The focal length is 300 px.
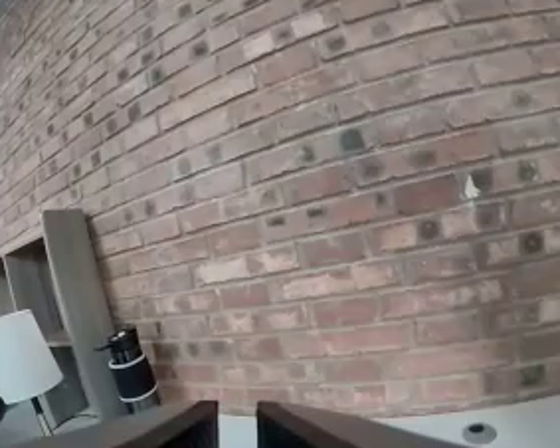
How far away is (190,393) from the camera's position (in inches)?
25.17

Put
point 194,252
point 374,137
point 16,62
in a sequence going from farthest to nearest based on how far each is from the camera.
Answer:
point 16,62 > point 194,252 > point 374,137

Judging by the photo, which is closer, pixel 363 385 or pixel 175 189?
pixel 363 385

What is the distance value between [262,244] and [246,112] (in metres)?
0.26

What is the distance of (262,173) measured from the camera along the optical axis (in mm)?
559

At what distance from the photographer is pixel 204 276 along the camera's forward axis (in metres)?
0.61

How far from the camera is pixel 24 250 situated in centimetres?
66.3

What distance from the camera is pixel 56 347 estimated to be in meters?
0.71

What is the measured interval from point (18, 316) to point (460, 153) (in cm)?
87.9

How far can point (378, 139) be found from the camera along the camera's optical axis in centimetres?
49.6

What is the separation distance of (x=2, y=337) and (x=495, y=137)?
971mm

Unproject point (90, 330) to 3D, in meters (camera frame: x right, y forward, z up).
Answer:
(-0.466, 0.616, -0.258)

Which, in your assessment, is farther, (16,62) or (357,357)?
(16,62)

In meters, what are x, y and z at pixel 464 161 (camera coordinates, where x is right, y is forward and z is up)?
(0.298, 0.458, 0.104)

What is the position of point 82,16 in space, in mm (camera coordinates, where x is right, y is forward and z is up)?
(-565, 699, 647)

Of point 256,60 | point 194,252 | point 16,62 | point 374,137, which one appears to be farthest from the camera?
point 16,62

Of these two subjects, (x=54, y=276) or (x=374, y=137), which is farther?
(x=54, y=276)

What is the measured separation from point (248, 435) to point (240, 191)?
49.9 cm

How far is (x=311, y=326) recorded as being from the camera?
0.54m

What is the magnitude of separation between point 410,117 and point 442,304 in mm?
311

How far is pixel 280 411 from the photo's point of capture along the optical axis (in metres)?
0.09

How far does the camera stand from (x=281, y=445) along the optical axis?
3.25 inches

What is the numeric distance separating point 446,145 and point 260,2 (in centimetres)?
44.1
